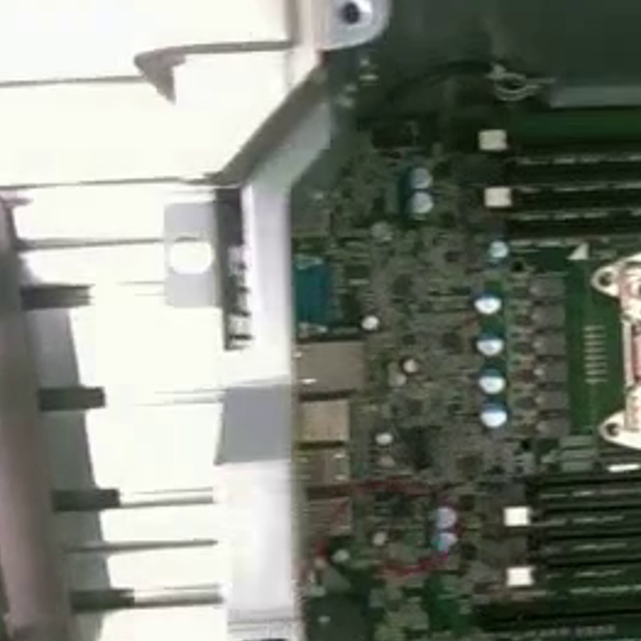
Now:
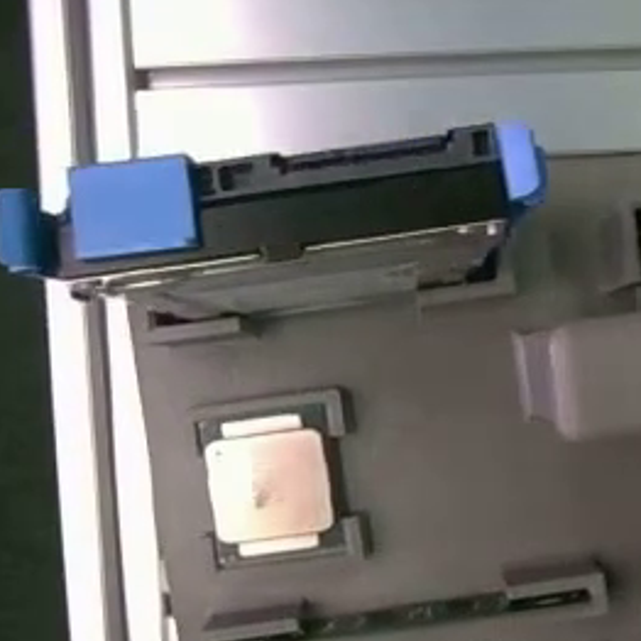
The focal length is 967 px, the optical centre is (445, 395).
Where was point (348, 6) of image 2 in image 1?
out of view
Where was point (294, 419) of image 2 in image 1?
out of view
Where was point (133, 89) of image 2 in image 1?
out of view
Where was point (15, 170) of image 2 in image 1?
out of view
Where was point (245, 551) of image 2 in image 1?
out of view
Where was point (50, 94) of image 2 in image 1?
out of view
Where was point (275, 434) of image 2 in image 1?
out of view
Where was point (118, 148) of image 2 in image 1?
out of view
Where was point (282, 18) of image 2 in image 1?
out of view
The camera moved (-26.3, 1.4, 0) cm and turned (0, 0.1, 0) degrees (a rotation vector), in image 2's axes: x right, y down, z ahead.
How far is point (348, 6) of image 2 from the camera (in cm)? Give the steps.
In image 1: out of view, so can't triangulate
Estimated depth: about 36.5 cm
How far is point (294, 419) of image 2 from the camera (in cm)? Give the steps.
In image 1: out of view, so can't triangulate
Estimated depth: about 34.7 cm
